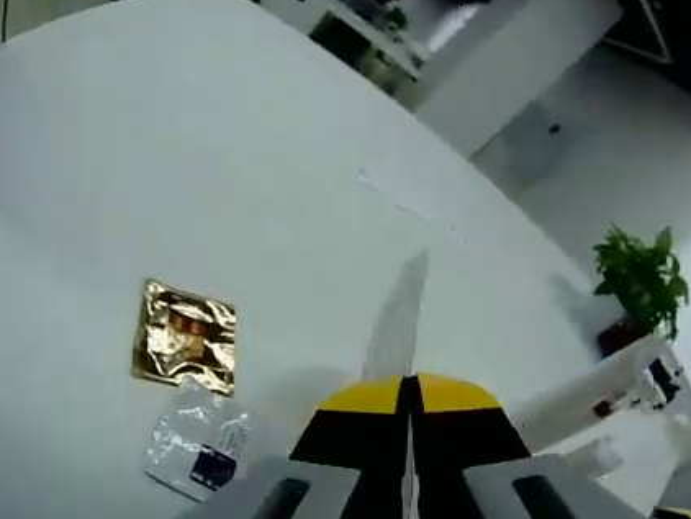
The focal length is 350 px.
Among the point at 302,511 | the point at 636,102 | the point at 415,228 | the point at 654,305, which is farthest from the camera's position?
the point at 636,102

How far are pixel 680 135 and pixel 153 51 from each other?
3.10m

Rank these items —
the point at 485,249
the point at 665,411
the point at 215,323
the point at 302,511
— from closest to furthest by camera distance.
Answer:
the point at 302,511, the point at 215,323, the point at 485,249, the point at 665,411

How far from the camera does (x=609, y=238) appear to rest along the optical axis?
0.82 m

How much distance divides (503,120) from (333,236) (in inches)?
109.90

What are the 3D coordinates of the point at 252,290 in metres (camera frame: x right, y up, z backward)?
(-0.067, -0.023, -0.245)

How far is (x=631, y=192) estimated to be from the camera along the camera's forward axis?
6.176 ft

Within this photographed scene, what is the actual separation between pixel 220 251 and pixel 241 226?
0.04 metres

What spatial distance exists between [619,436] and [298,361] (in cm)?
72.0

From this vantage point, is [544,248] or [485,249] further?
[544,248]

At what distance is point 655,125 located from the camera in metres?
1.77

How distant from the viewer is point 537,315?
594mm

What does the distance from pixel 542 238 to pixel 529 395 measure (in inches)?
37.31

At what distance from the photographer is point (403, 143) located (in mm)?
710

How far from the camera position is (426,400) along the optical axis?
0.09 metres

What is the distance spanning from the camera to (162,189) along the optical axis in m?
0.24

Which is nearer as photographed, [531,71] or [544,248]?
[544,248]

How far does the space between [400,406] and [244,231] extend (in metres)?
0.21

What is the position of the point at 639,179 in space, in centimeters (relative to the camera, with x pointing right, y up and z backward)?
(216.4, 55.9, -184.1)

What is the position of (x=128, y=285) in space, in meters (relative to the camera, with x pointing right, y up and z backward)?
(-0.134, -0.019, -0.182)

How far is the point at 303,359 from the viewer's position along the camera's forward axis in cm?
23.6

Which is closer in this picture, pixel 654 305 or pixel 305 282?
pixel 305 282

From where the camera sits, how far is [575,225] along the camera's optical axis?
7.346ft
